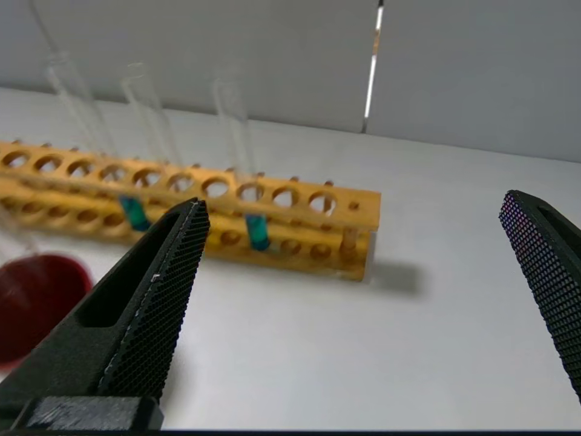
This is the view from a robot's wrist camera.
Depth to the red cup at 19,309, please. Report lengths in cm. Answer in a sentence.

The distance from the camera to the red cup at 19,309 is 29.5 cm.

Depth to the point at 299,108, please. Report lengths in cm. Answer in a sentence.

The distance from the camera to the point at 299,108 is 49.8 cm.

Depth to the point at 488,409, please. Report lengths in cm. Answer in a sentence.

The distance from the camera to the point at 488,409 is 28.8 cm.

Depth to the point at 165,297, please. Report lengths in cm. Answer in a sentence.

The distance from the camera to the point at 165,297 is 9.4 cm.

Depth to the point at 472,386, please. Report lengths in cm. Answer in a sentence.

The distance from the camera to the point at 472,386 is 30.0 cm.

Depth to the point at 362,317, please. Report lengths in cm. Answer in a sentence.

The distance from the camera to the point at 362,317 is 34.2 cm.

